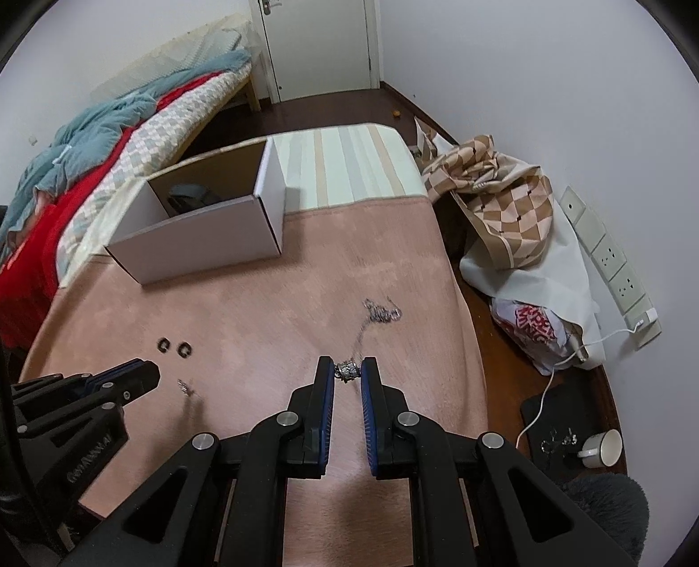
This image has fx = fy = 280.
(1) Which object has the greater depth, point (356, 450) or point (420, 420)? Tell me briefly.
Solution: Of the two, point (356, 450) and point (420, 420), the farther is point (356, 450).
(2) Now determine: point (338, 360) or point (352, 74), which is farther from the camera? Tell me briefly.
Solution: Of point (338, 360) and point (352, 74), the camera is farther from point (352, 74).
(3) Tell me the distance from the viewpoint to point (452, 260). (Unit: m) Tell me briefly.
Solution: Point (452, 260) appears at a camera distance of 0.791 m.
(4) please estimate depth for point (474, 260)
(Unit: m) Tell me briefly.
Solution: The estimated depth of point (474, 260) from the camera is 0.674 m.
